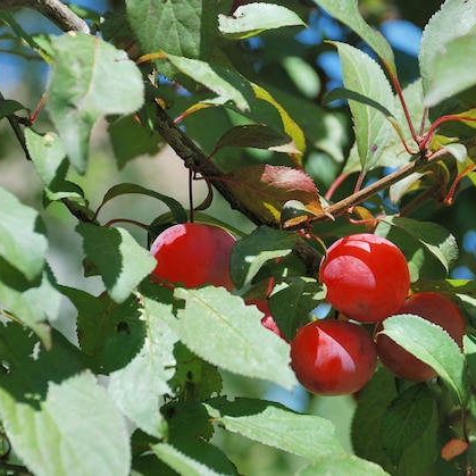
Prompt: how far apart the cluster of red plums located at (350, 293) and the green leaf located at (148, 370)
(in metres) Round it.
Response: 0.08 m

Prompt: Which has the lower depth value, the ripe red fruit located at (429, 314) or the green leaf located at (148, 370)?
Response: the green leaf

Prompt: How much is the distance from the reddish leaf located at (273, 189) to the ripe red fruit located at (429, 314), in metres? Round it.
Response: 0.07 m

Prompt: what depth is the cluster of red plums located at (350, 293) at
(in metres) Round it.
Response: 0.43 m

